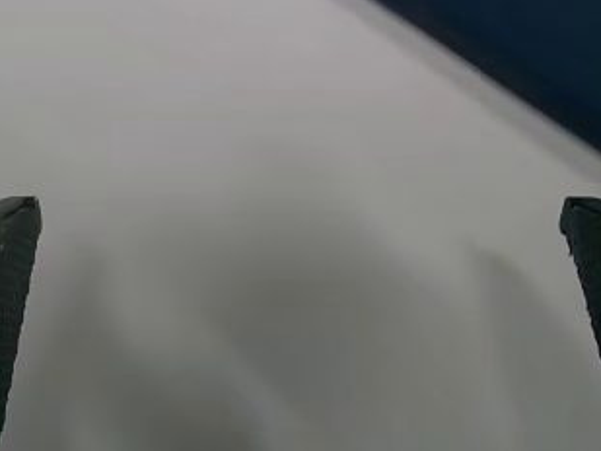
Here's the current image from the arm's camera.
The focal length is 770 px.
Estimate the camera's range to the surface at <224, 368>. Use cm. about 12.5 cm
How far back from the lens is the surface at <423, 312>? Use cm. about 13.4 cm
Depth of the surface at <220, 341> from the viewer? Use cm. about 12.7 cm
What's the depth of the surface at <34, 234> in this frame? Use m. about 0.100 m
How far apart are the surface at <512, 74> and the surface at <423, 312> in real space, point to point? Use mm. about 63 mm
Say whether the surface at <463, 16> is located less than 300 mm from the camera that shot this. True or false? true
